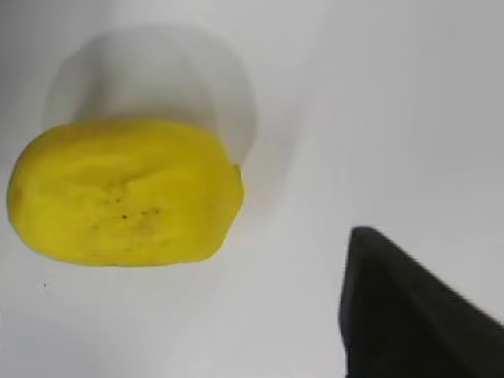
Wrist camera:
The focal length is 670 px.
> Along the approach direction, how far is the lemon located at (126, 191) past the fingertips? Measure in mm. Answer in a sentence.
Depth-wise, along the approach, the lemon located at (126, 191) lies in front of the fingers by 60 mm.
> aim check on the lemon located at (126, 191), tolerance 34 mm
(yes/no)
Yes
